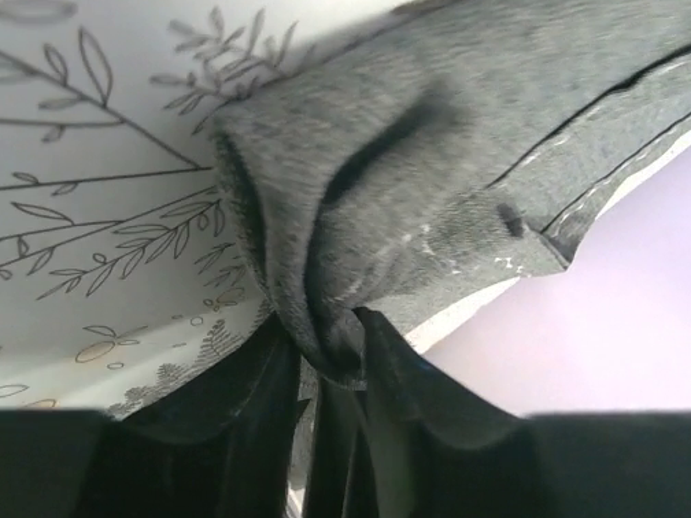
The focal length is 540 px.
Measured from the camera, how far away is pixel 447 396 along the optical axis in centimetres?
8.5

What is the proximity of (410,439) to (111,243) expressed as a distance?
0.056 metres

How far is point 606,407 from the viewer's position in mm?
608

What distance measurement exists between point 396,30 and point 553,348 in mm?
613

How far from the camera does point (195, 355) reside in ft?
0.523

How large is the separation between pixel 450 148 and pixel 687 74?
0.336ft

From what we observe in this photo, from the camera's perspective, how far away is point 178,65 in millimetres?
64

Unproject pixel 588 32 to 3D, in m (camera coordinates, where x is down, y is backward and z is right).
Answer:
(-0.047, -0.112, 0.051)

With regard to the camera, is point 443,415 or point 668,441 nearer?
point 668,441

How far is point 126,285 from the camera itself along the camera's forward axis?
10.1cm

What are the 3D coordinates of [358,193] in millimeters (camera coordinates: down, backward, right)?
(-13, -111, 3)

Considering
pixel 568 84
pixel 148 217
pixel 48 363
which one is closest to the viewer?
pixel 148 217

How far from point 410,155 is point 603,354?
576mm

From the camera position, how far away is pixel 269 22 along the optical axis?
0.067 m

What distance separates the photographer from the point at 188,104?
0.071 m

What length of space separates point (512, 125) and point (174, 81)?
9.4cm

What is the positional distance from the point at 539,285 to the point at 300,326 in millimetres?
558

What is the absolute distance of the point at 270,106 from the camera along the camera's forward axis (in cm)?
7.9

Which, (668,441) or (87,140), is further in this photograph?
(87,140)

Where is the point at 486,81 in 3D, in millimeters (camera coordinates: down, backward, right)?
(-35, -106, 28)

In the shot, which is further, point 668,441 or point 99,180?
point 99,180

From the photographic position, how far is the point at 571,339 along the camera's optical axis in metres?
0.619

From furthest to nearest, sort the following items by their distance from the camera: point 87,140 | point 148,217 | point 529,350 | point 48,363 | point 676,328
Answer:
1. point 529,350
2. point 676,328
3. point 48,363
4. point 148,217
5. point 87,140
